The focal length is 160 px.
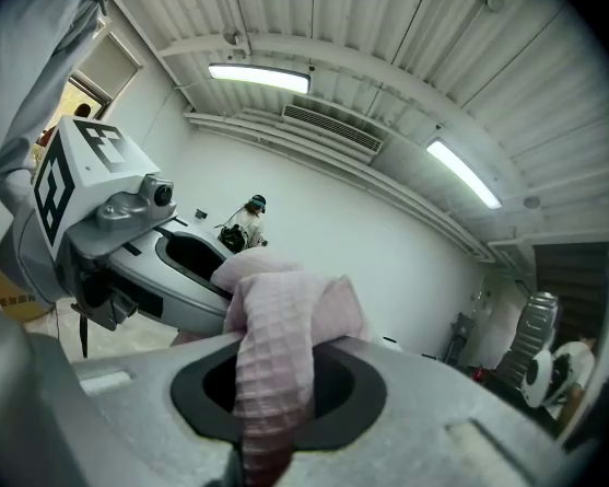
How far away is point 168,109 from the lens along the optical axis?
5.638ft

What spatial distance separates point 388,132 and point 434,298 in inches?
109.30

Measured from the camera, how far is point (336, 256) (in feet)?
8.163

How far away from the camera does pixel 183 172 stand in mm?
2423

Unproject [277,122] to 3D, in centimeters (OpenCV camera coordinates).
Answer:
(-35.4, -176.8, 207.5)

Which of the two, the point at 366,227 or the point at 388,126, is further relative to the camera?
the point at 366,227

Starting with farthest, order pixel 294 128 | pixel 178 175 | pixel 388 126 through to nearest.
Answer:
1. pixel 178 175
2. pixel 294 128
3. pixel 388 126

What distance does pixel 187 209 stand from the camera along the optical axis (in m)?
2.413

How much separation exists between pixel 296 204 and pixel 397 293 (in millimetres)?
2166

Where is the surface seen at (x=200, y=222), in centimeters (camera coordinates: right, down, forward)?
(-171.5, -35.4, 242.2)

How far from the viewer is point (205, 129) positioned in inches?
95.93

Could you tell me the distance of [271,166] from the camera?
250.2 cm

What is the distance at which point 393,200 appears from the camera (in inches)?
97.73

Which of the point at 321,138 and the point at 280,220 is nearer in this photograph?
the point at 321,138

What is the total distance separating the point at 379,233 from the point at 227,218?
7.943 feet

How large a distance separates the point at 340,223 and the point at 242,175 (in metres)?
1.754

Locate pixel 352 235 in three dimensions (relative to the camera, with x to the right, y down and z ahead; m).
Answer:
(0.737, -0.117, 2.516)

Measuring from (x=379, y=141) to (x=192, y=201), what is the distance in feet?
9.619

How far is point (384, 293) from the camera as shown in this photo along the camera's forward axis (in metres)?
2.499

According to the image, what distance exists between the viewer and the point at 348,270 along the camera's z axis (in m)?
2.486

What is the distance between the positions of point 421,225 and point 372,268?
1.190 meters

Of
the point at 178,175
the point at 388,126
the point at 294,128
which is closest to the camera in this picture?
the point at 388,126
